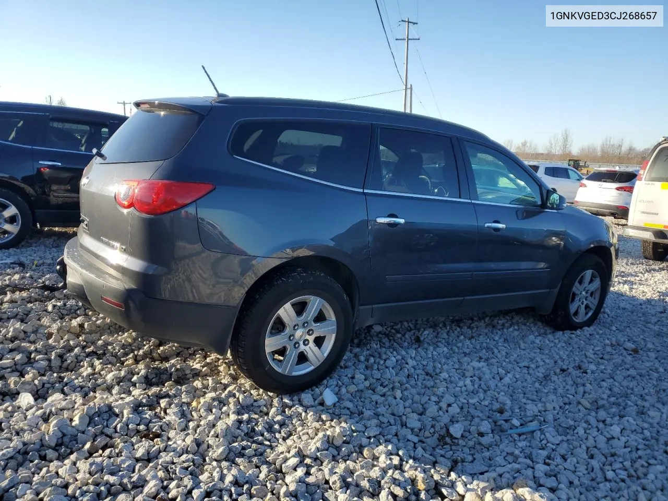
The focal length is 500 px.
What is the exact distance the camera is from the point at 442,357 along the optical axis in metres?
4.10

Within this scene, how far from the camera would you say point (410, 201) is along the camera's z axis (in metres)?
3.70

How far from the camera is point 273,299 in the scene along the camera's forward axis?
3068 mm

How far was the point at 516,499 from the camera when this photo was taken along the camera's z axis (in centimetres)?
246

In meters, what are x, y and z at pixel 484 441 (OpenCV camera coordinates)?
(0.89, 1.13, 2.98)

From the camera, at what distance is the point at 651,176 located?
28.2 feet

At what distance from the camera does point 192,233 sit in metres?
2.81

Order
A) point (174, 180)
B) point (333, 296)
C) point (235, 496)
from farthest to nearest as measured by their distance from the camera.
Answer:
point (333, 296) > point (174, 180) > point (235, 496)

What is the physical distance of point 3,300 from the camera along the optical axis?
4.41 metres

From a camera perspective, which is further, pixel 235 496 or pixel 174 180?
pixel 174 180

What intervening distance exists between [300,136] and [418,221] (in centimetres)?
106

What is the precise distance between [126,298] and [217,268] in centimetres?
54

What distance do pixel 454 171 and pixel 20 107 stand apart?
594 centimetres

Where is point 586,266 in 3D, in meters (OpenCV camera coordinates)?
(2.49, 0.16, 4.95)

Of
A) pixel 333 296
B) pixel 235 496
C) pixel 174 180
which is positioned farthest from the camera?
pixel 333 296

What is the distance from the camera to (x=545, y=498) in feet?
8.04

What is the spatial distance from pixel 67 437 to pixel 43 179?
5.05 metres

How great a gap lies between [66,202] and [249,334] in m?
4.99

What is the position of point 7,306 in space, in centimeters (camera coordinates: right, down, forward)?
(-277, 47, 426)

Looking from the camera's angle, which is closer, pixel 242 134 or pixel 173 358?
pixel 242 134

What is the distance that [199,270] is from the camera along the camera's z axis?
9.42ft

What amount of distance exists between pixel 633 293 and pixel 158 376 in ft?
19.4

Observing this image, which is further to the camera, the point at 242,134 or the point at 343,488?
the point at 242,134
